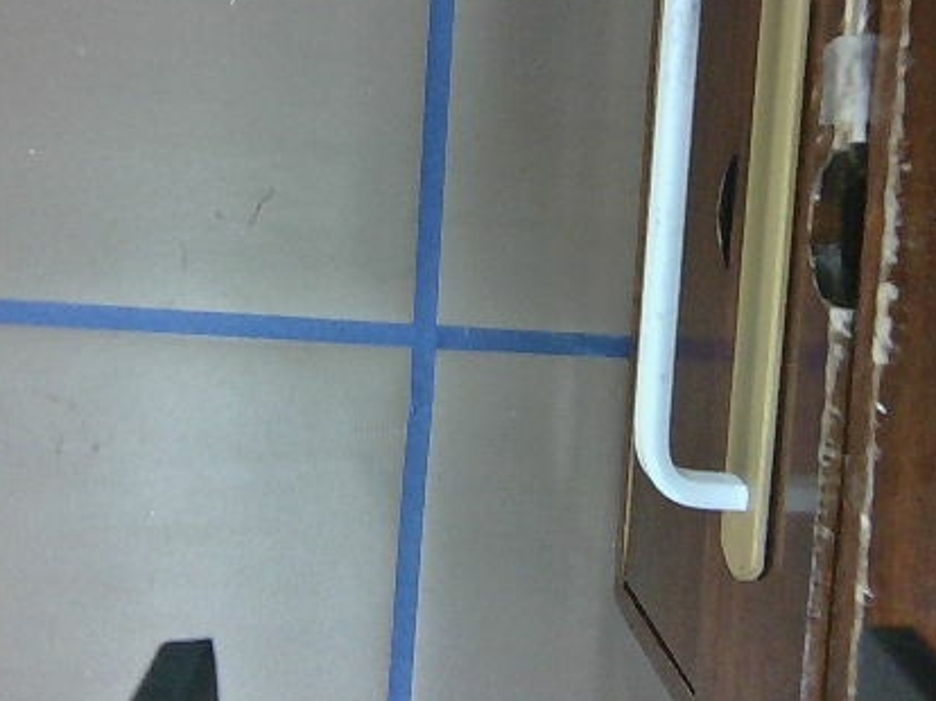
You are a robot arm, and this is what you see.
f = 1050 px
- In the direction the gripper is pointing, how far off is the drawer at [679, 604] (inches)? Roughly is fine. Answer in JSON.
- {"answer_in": 8}
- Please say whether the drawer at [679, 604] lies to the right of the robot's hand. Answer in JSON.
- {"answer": true}
